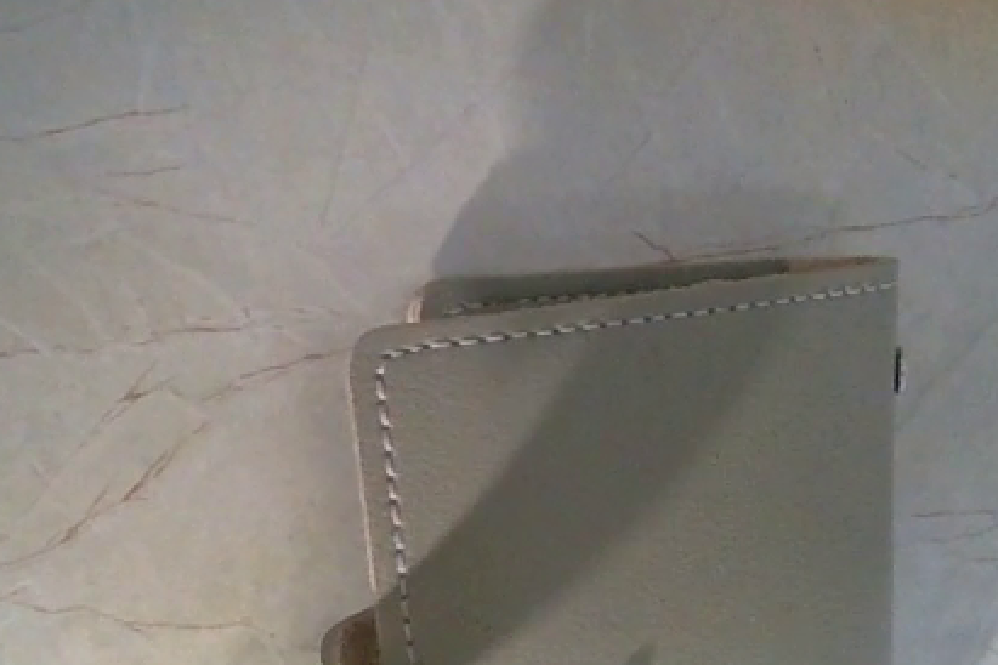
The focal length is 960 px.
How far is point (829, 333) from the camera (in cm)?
12.1
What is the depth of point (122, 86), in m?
0.110
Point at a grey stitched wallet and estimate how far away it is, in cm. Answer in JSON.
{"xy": [654, 532], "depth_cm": 11.6}
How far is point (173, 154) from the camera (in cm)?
11.3
